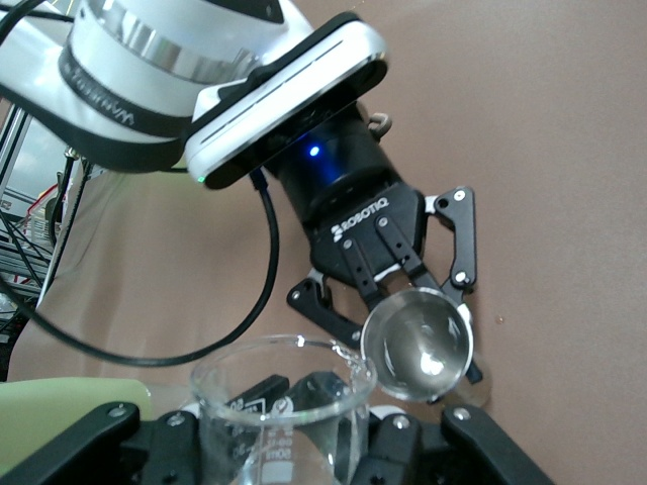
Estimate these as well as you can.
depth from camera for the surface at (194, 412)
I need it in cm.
About 11.3 centimetres.
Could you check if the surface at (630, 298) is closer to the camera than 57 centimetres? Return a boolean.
True
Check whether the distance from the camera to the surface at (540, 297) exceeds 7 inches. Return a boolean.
True
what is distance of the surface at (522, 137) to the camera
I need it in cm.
About 33.5 centimetres.
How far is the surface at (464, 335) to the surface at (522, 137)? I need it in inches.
About 10.4 inches.
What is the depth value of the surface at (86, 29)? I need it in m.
About 0.212 metres.
